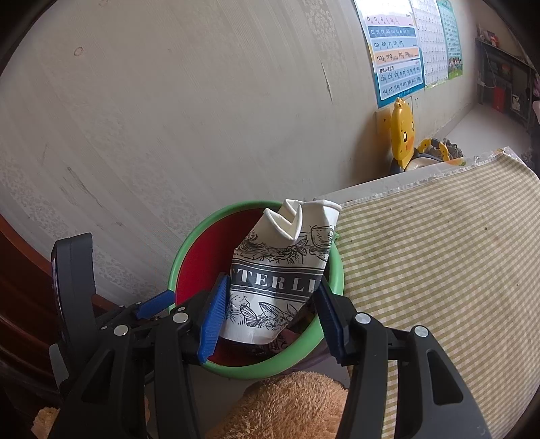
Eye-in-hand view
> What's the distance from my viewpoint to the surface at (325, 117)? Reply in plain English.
About 46.9 cm.
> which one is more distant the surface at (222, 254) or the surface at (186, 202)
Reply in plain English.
The surface at (186, 202) lies farther out.
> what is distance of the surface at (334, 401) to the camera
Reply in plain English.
The camera is 13.0 cm from the surface at (334, 401).
